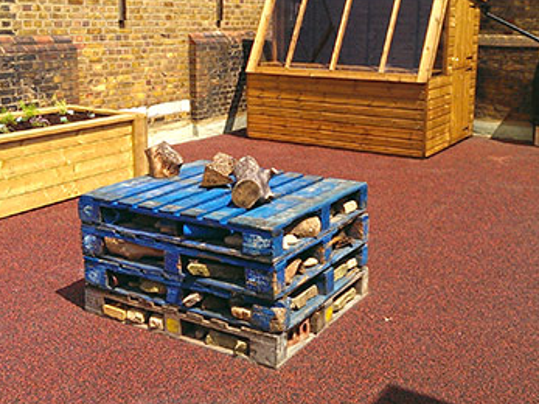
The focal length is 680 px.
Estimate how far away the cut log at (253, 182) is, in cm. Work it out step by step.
Opposite edges: (247, 155), (247, 210)
True span: about 33.5 cm
Span in the image = 210 - 155 = 55 px
Depth = focal length * true span / span in the image = 680 * 33.5 / 55 = 414.2 cm
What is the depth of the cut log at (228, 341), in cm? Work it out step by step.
Opposite edges: (205, 336), (248, 349)
True span: about 27.6 cm
Span in the image = sqrt((248 - 205)^2 + (349 - 336)^2) = 45 px
Depth = focal length * true span / span in the image = 680 * 27.6 / 45 = 417.1 cm
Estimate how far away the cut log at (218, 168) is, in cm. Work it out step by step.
Opposite edges: (218, 152), (218, 187)
True span: about 23.8 cm
Span in the image = 187 - 152 = 35 px
Depth = focal length * true span / span in the image = 680 * 23.8 / 35 = 462.4 cm
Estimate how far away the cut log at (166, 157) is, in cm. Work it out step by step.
Opposite edges: (147, 159), (183, 159)
True span: about 26.3 cm
Span in the image = 183 - 147 = 36 px
Depth = focal length * true span / span in the image = 680 * 26.3 / 36 = 496.8 cm
